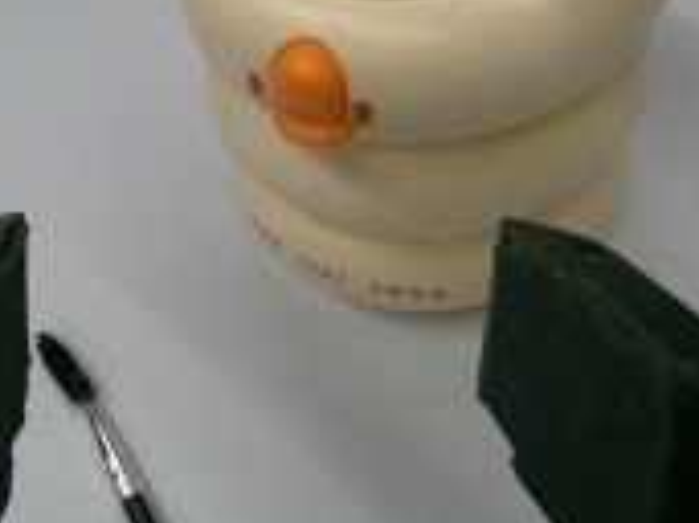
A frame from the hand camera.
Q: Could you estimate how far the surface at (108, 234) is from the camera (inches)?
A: 10.3 in.
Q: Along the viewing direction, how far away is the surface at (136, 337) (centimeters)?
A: 24.0 cm.
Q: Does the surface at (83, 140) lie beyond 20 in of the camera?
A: Nope.
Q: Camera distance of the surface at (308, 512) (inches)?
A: 8.3 in.
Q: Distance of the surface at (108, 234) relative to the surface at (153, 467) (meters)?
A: 0.076 m.
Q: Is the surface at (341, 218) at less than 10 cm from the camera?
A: Nope.
